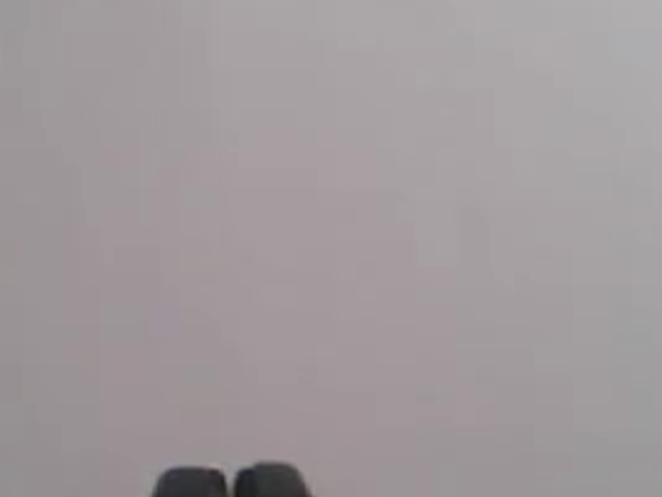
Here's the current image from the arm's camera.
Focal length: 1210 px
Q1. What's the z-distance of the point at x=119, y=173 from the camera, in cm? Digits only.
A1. 61.5

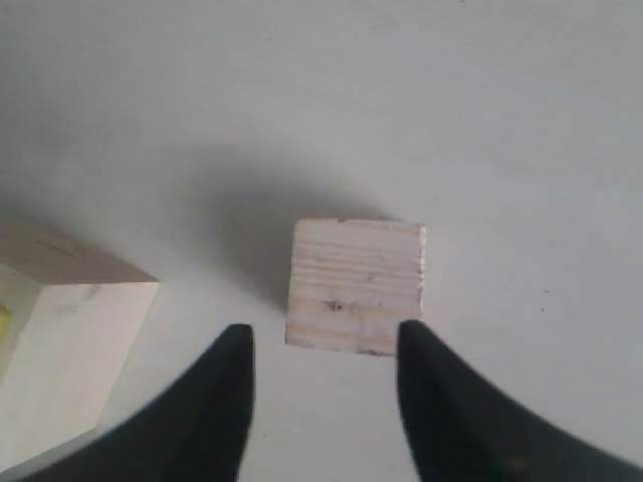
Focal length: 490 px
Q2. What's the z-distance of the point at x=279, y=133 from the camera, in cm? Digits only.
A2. 24.7

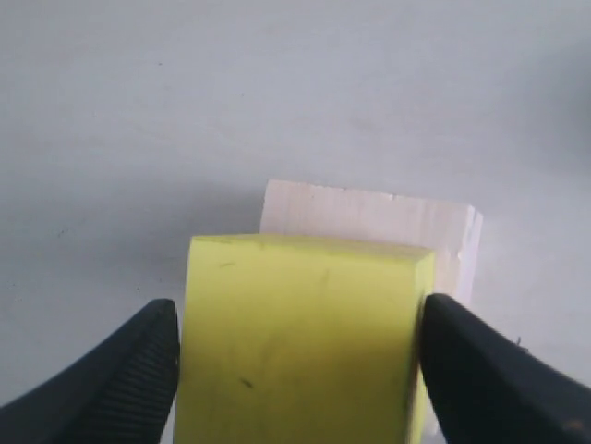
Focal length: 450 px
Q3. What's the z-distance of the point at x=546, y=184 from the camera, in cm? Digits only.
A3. 21.4

